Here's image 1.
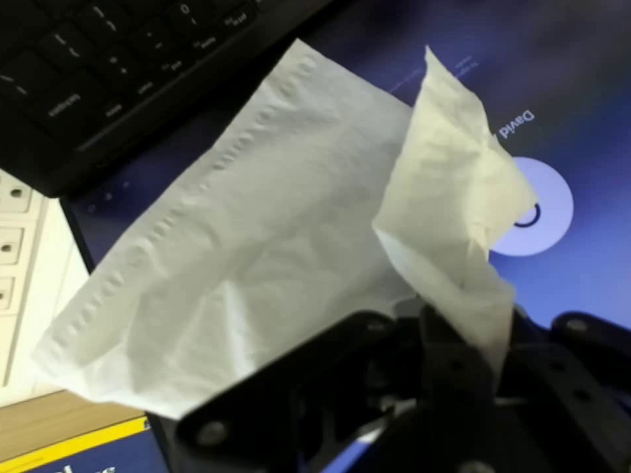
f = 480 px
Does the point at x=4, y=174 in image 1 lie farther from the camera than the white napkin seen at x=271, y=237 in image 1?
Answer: Yes.
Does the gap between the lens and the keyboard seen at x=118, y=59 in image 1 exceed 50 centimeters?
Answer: No.
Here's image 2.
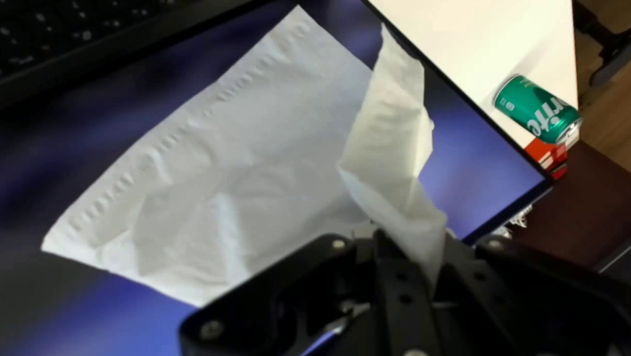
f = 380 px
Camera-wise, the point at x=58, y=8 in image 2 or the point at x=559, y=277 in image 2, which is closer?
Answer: The point at x=559, y=277 in image 2.
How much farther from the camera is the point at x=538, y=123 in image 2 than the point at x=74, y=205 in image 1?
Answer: 33.8 centimeters.
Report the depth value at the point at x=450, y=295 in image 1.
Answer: 13.3 centimeters.
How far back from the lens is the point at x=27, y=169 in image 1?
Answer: 23.3 centimeters.
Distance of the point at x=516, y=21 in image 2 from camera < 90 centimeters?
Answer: Yes.
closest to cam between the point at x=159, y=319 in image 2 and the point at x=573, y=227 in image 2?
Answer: The point at x=159, y=319 in image 2.
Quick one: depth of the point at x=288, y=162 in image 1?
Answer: 21.6 centimeters.
